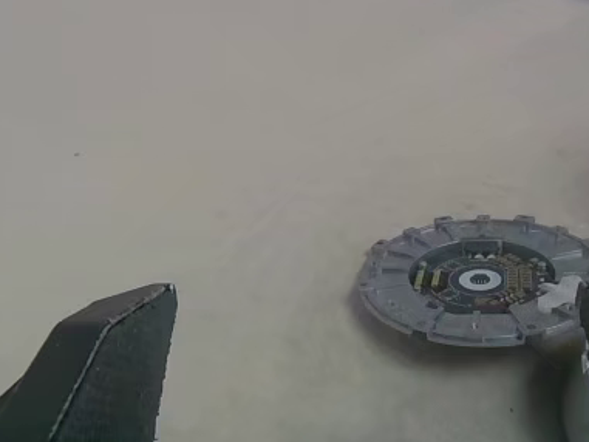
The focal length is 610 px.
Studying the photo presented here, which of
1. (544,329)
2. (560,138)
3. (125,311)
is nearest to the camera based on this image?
(125,311)

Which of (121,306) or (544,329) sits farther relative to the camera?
(544,329)

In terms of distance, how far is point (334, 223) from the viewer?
0.28 m

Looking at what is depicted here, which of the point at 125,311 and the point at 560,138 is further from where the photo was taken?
the point at 560,138

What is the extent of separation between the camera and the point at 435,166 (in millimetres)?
322

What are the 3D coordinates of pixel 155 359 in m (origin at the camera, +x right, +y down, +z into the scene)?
(-0.021, 0.021, 0.092)

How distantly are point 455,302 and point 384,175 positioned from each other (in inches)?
4.94

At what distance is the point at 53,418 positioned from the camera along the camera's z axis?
0.06 metres

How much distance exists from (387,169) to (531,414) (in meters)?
0.16

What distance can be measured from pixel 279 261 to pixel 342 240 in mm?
31

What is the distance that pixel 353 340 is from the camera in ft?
0.71

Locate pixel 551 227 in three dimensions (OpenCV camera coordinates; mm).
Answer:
(96, 3, 225)

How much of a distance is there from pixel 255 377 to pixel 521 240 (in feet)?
0.36

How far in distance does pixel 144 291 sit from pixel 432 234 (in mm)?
162

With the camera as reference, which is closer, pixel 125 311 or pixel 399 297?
pixel 125 311

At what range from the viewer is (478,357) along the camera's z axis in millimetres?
205

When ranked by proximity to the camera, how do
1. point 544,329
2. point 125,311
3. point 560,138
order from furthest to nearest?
point 560,138 > point 544,329 > point 125,311

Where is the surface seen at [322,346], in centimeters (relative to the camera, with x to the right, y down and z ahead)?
(1.0, 4.5, 21.4)

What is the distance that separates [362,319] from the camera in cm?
22.6

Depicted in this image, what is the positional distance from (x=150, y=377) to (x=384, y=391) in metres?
0.12

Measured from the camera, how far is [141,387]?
85 millimetres

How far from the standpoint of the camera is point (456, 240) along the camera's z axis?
22.9 centimetres

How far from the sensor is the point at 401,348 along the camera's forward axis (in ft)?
0.70
